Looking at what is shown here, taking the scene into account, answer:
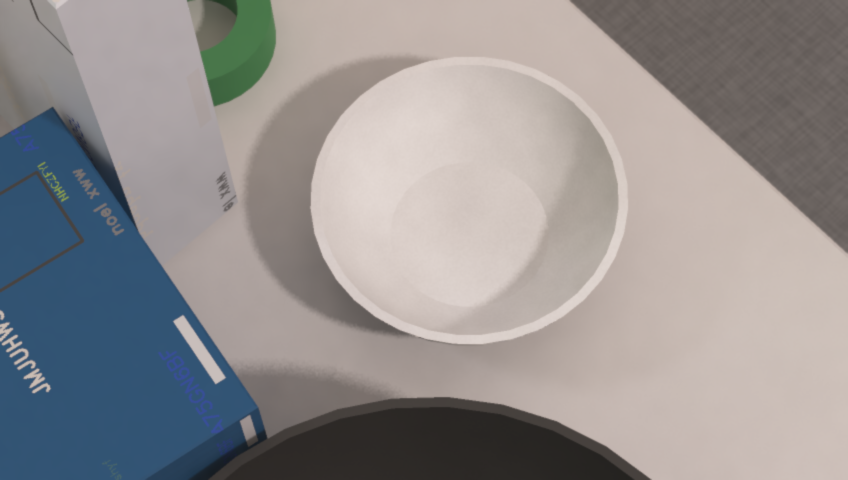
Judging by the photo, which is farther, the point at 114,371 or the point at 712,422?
the point at 712,422

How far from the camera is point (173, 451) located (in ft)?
1.859

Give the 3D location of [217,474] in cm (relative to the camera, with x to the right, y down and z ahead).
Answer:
(-5.8, 6.6, 57.8)

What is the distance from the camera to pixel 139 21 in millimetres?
559

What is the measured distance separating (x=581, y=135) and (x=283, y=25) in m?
0.120

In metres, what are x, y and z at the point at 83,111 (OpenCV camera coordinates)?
(-0.098, -0.037, 0.587)

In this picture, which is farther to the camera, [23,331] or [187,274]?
[187,274]

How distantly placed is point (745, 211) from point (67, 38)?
0.255 m

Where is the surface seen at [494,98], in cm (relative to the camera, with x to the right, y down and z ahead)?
(2.4, -4.7, 68.3)

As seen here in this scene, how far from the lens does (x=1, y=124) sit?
70.7cm

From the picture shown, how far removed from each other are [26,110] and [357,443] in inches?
6.35

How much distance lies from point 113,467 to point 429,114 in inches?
7.17

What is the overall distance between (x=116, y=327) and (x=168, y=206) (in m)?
0.081

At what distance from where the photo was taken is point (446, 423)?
1.949 ft

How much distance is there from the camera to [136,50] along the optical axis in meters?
0.569

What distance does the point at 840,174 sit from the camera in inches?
64.26

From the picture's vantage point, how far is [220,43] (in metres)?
0.696

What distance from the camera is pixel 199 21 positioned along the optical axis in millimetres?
722

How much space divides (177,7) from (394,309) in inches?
5.40

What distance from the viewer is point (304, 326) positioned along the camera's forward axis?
26.53 inches
